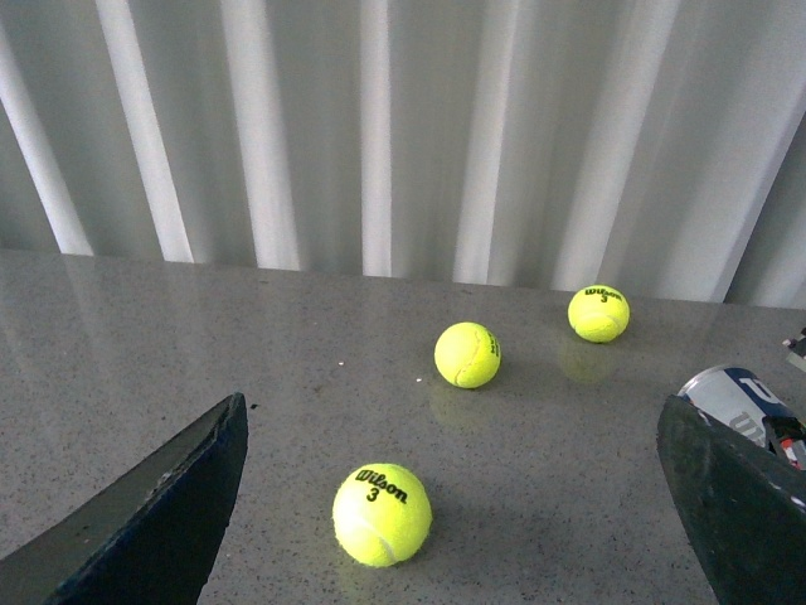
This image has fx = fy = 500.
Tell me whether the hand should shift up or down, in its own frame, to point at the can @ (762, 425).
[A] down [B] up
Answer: A
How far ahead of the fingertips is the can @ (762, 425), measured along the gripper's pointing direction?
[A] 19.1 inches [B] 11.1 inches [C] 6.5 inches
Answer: C
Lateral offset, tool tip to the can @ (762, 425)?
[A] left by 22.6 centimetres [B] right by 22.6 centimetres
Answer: B
